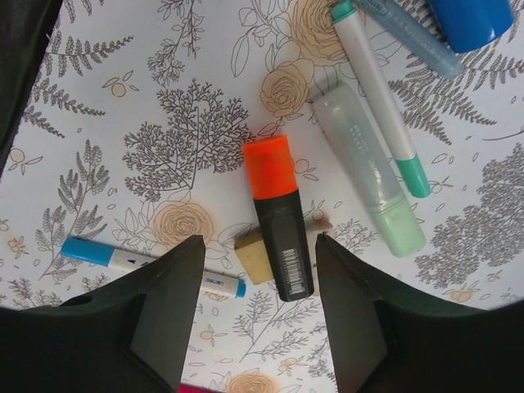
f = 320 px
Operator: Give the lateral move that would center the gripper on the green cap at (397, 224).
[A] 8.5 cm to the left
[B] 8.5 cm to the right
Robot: B
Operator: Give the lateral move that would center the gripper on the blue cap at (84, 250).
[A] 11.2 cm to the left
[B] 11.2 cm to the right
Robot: A
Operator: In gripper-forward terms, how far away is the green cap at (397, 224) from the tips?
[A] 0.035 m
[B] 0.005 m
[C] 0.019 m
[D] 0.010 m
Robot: A
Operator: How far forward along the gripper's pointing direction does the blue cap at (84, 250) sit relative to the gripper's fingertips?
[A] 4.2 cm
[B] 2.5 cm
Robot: B
